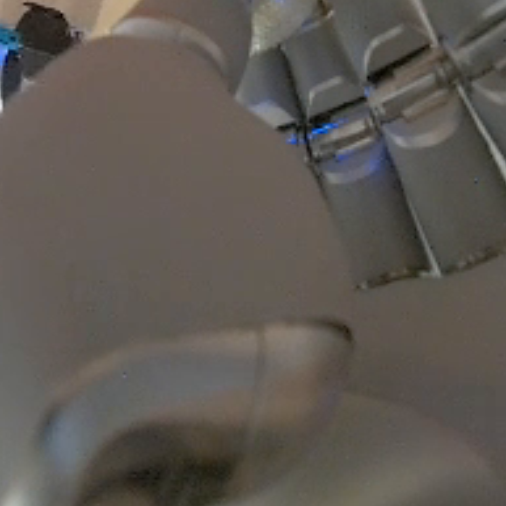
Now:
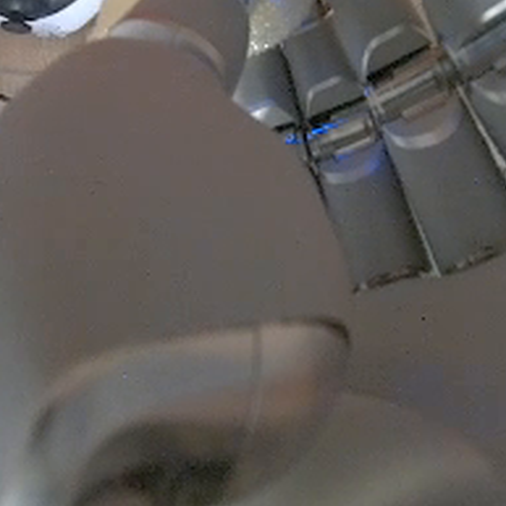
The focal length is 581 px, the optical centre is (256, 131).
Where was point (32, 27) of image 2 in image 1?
out of view
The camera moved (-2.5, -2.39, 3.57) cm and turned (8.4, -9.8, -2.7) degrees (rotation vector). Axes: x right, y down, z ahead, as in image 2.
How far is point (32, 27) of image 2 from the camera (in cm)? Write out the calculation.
Same point in image 1: out of view, so can't triangulate
Depth by eye ≈ 36.2 cm
